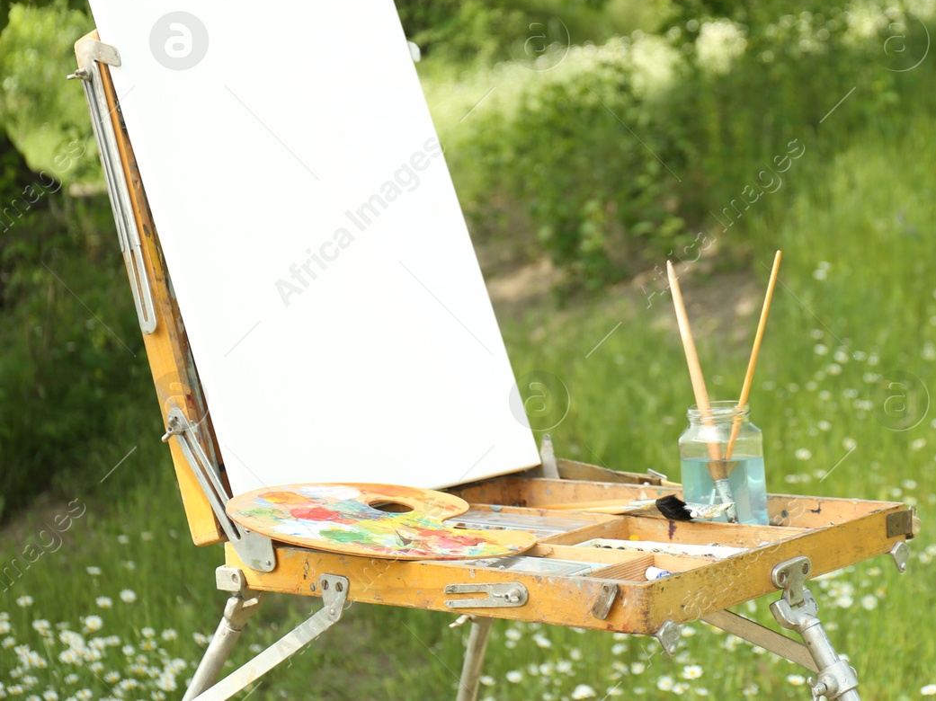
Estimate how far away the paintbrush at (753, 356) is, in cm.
418.7
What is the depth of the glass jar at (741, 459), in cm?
420.7
